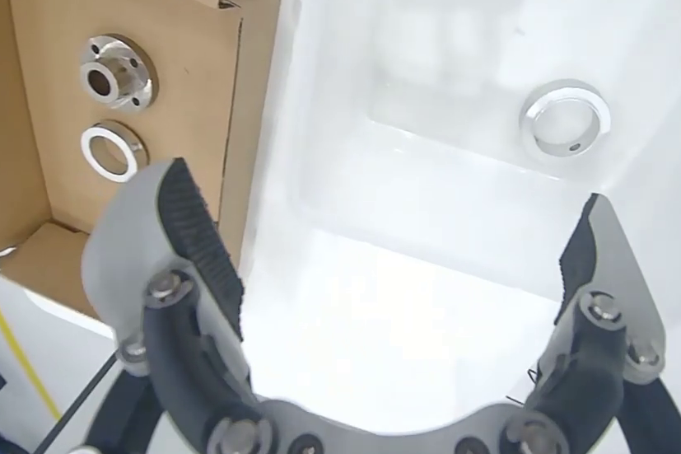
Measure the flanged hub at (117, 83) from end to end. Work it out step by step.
Real span ≈ 4.9 cm
Edges: (112, 109), (128, 39)
Span in pixels = √((128 - 112)² + (109 - 39)²) = 72 px
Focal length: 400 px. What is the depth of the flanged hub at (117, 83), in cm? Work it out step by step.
Distance = focal length × real span / span in pixels = 400 × 4.9 / 72 = 27.2 cm
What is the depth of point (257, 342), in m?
0.427
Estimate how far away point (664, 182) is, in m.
0.243
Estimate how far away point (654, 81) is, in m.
0.213
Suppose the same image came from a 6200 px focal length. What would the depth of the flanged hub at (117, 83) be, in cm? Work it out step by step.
Distance = focal length × real span / span in pixels = 6200 × 4.9 / 72 = 421.9 cm
